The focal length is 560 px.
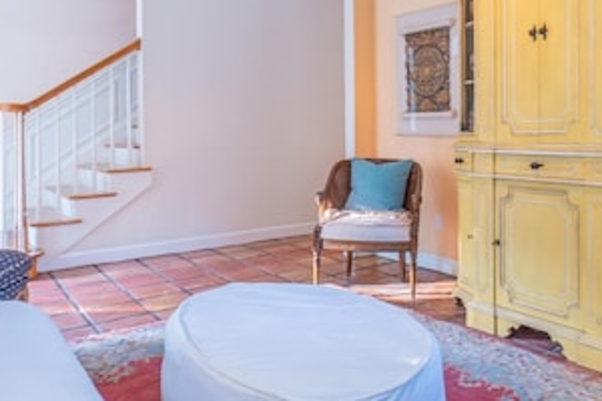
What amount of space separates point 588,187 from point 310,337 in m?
1.51

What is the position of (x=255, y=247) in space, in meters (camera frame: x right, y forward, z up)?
(-0.37, 5.53, -0.41)

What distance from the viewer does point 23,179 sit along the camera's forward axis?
15.4 feet

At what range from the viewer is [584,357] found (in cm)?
257

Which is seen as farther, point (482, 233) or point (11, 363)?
point (482, 233)

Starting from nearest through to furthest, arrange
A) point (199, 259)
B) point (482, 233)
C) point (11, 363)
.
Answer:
point (11, 363), point (482, 233), point (199, 259)

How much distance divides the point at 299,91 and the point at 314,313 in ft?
13.5

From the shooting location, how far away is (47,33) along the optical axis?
6.05 metres

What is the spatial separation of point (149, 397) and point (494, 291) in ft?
5.72

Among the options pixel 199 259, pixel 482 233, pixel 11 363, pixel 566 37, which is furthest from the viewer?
pixel 199 259

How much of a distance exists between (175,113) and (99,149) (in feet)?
3.38

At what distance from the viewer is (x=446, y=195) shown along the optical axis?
410 centimetres

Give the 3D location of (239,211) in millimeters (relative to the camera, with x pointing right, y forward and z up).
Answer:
(-545, 5707, -75)

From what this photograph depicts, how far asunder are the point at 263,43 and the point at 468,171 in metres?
3.14

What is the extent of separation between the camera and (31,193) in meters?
5.61

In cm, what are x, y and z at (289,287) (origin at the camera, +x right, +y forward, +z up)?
(-2, 240, -34)

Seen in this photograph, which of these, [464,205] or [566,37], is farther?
[464,205]

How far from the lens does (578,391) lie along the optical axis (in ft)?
7.63

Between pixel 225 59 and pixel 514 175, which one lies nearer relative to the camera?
pixel 514 175

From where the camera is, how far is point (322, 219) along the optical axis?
401cm

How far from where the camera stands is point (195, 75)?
5.31 m

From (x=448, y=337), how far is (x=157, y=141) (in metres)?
3.25

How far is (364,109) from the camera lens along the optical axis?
465cm
